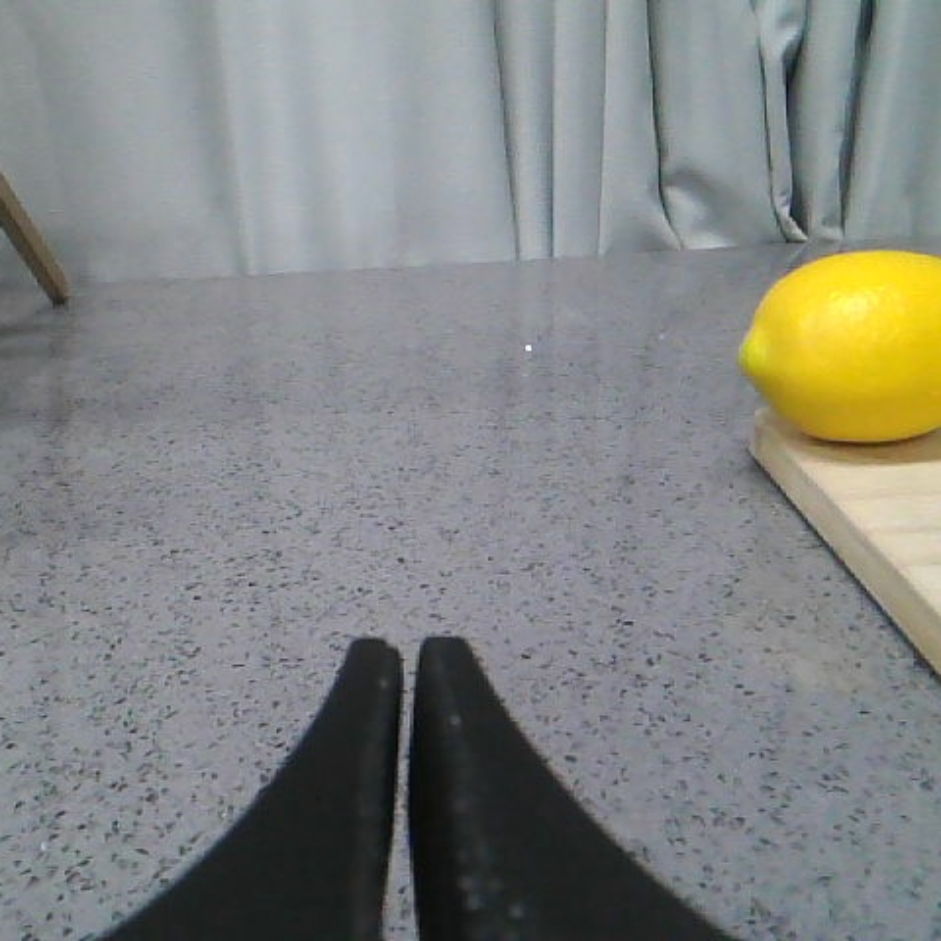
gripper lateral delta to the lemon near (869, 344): 14.6 centimeters to the right
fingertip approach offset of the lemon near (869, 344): 19.5 centimeters
